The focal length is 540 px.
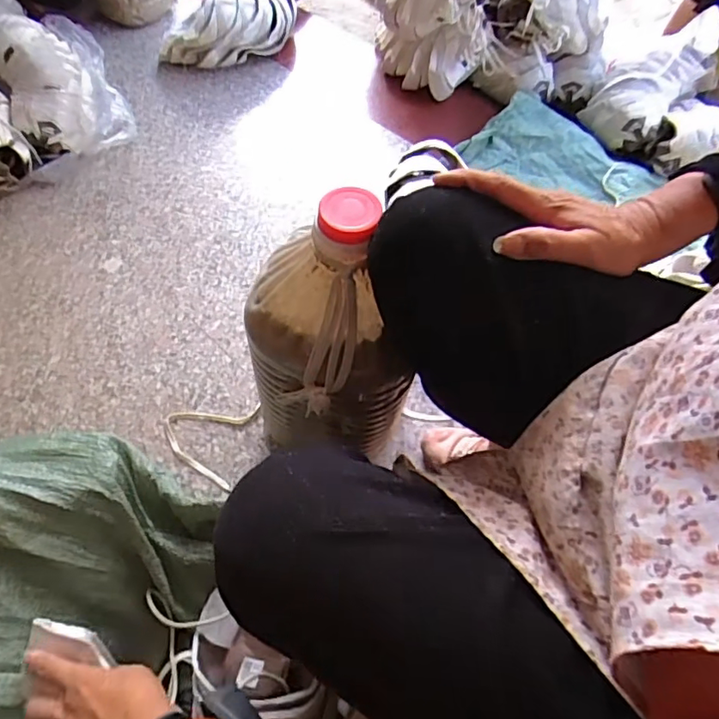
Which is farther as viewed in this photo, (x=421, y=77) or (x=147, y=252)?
(x=421, y=77)

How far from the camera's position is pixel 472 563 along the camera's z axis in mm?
355

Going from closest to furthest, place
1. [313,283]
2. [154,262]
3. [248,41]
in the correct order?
[313,283] < [154,262] < [248,41]

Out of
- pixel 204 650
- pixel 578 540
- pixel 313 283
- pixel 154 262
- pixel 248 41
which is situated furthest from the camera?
pixel 248 41

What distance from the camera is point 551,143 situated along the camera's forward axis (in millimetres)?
1132

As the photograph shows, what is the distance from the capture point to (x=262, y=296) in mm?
529

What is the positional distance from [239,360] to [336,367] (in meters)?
0.371

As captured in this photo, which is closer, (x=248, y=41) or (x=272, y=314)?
(x=272, y=314)

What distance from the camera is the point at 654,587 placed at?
22.5 centimetres

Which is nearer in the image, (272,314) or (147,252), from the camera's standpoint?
(272,314)

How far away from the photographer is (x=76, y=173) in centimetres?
99.7

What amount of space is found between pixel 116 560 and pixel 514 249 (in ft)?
1.731

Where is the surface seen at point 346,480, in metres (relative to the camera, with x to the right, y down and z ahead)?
(-0.012, 0.078, 0.371)

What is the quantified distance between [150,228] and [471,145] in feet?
2.195

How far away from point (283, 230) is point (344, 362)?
0.556 meters

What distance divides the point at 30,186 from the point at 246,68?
0.580 meters

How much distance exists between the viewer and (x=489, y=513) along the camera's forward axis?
395 mm

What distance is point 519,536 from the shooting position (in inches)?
14.66

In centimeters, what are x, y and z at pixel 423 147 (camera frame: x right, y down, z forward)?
(11.0, -39.3, 96.1)

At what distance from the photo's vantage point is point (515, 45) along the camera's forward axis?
1210 millimetres

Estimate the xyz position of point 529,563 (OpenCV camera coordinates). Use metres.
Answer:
(0.101, 0.122, 0.357)

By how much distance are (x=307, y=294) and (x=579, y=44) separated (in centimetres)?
108.1

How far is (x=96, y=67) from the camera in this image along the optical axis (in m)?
0.996
